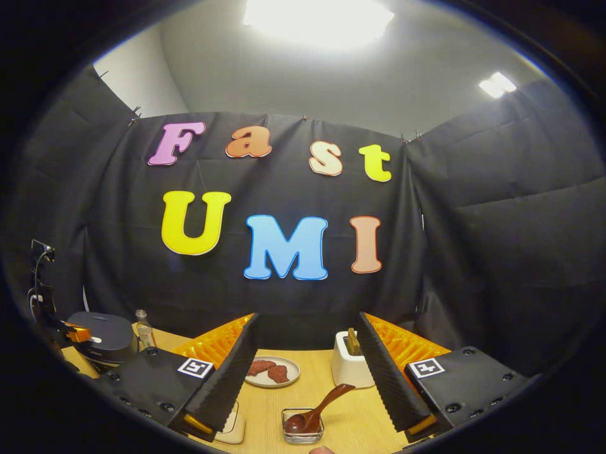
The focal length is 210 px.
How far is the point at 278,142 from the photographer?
3.294 ft

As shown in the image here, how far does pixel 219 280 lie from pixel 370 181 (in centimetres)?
93.0

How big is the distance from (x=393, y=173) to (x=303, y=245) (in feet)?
2.45

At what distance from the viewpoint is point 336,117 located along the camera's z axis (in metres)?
2.30

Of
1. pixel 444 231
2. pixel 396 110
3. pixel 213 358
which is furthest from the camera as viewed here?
pixel 396 110

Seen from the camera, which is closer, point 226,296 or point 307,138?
point 226,296

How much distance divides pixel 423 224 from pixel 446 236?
0.581ft

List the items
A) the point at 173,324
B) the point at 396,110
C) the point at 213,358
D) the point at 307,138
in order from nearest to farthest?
1. the point at 213,358
2. the point at 173,324
3. the point at 307,138
4. the point at 396,110

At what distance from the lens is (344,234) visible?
91.5 centimetres

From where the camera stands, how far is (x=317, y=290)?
0.83 meters

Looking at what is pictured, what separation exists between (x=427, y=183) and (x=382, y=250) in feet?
1.68

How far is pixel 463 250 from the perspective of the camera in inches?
27.51

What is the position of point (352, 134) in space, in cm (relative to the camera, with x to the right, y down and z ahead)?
(31.0, -67.1, 114.4)

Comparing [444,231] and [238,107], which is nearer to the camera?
[444,231]

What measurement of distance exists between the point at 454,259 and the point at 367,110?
2.29 metres

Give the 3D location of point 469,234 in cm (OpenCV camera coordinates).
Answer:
(72.3, 3.2, 66.4)

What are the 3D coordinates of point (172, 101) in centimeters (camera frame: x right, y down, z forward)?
(-174.2, -187.5, 172.2)

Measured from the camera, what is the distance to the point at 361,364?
391 mm

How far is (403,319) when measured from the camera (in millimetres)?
839

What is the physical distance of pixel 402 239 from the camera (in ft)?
3.09

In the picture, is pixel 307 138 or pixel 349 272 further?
pixel 307 138

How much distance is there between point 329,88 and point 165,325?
9.070 ft

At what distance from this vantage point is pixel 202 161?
0.89 metres
